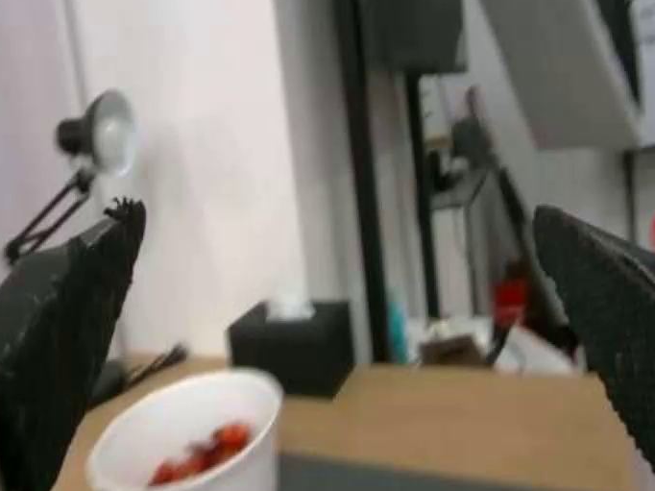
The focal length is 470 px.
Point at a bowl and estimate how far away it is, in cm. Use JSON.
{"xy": [175, 417], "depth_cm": 66.8}
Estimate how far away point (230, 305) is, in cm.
101.0
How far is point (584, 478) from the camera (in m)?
0.53
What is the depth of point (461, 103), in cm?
292.4
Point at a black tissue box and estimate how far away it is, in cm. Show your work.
Position in the image: (306, 353)
Edges: (230, 349), (352, 349)
Size in the image = 352 − 230 = 122 px
Actual size ≈ 22.0 cm
Distance = focal length × actual size ÷ size in the image = 470 × 22.0 ÷ 122 = 84.8 cm
